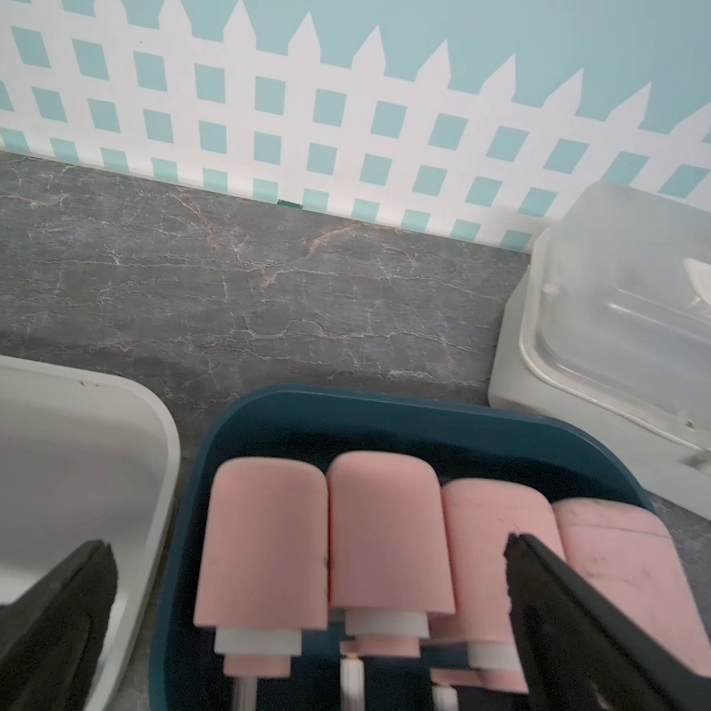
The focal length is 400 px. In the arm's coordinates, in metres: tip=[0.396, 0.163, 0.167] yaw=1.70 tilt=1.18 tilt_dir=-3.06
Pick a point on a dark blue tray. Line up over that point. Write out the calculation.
Dark blue tray: at (361, 424)
Where the gripper would land: (286, 623)
Error right in the picture: about 0.045 m
Error up in the picture: about 0.103 m
Picture right, in the arm's axes = (cos(yaw), sin(yaw)) = (cos(1.70), sin(1.70)) = (-0.129, 0.992)
Picture up, in the arm's axes = (-sin(yaw), cos(yaw)) = (-0.992, -0.129)
Move = error right * picture right + error up * picture up = 0.045 * (-0.129, 0.992) + 0.103 * (-0.992, -0.129) = (-0.108, 0.031) m
Target = tip + move = (0.396, 0.163) + (-0.108, 0.031) = (0.288, 0.194) m
Length of the move = sqrt((-0.108)^2 + 0.031^2) = 0.112 m
Lined up before the move (within 0.02 m)? 0.112 >= 0.02, so no
